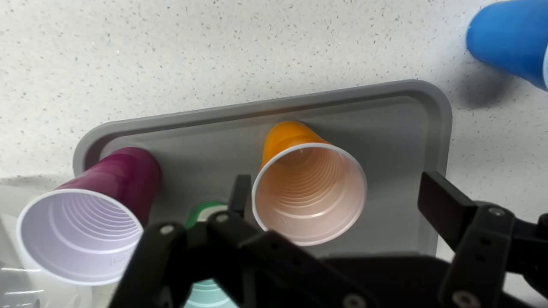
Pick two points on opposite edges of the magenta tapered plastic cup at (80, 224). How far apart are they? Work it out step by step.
Actual size ≈ 12.3 cm
Endpoints: (56, 276), (116, 150)
Size in pixels = √((116 - 56)² + (276 - 150)²) = 140 px
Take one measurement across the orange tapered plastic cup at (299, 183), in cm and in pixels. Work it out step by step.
Actual size ≈ 9.1 cm
Endpoints: (261, 166), (361, 212)
Size in pixels = √((361 - 261)² + (212 - 166)²) = 110 px
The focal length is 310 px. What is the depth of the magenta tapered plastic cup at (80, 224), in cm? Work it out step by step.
Depth = focal length · actual size / size in pixels = 310 · 12.3 / 140 = 27.2 cm
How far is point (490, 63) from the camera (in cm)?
31.1
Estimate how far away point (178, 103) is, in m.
0.327
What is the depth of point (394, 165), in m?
0.383
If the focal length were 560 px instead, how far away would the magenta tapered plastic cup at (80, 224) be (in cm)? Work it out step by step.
Depth = focal length · actual size / size in pixels = 560 · 12.3 / 140 = 49.2 cm
